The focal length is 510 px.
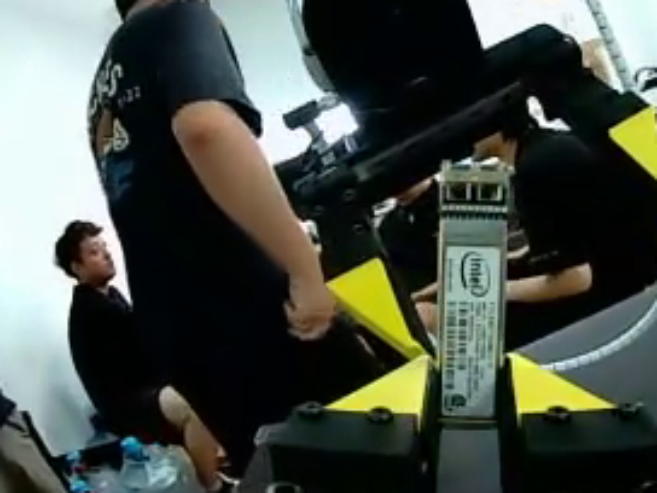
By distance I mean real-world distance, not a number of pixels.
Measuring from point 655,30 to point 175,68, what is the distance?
262.7cm

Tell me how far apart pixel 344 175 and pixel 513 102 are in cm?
7.8

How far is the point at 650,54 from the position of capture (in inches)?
86.53

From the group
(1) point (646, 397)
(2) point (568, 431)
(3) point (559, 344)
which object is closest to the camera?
(2) point (568, 431)

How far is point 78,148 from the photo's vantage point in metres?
2.675

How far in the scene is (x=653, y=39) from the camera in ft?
7.149

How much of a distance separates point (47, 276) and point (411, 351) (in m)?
2.468

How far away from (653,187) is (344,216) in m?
0.112

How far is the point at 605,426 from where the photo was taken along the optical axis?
71mm

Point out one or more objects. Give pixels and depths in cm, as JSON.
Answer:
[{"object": "module", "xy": [472, 298], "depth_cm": 9.8}]

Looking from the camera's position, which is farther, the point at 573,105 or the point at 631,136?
the point at 573,105

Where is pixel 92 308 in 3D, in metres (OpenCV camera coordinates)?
(-0.922, 0.260, 1.814)

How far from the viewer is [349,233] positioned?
18.5 cm

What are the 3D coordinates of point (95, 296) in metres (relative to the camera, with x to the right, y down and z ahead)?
(-0.920, 0.216, 1.837)

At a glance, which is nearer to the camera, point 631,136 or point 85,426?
point 631,136

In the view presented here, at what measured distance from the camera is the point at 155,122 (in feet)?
2.507

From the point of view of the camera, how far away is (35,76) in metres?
2.427

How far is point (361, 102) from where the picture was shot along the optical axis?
21.1cm
